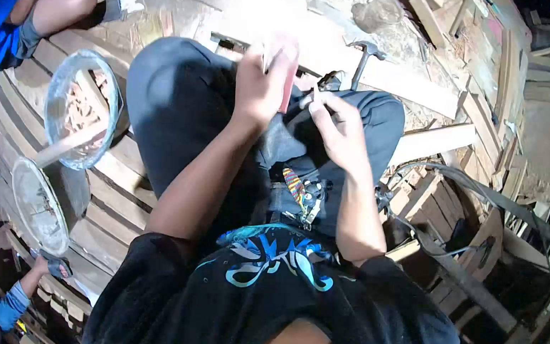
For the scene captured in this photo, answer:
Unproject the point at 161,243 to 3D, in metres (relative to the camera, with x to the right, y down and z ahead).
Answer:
(-0.157, 0.097, 0.259)

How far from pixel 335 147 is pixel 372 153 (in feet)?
0.628

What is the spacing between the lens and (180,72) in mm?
238

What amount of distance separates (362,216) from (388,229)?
553 mm

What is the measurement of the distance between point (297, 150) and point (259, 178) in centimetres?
11.3

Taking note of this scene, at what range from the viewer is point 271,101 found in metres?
0.249

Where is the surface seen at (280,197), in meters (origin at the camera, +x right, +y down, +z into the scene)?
(0.010, 0.048, 0.416)

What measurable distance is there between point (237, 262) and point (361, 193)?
0.670ft

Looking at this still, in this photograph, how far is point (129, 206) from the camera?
564mm

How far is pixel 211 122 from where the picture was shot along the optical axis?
0.272m

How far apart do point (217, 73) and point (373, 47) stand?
1.824 feet

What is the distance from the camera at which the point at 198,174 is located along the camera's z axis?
11.04 inches

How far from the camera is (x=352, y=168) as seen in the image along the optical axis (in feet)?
0.959

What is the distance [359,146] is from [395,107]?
225 millimetres

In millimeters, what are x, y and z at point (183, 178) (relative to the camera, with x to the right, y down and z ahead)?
(-128, 10, 287)

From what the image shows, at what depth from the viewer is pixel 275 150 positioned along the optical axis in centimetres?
46.5

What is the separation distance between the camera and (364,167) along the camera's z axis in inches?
11.88

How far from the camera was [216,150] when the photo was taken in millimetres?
275
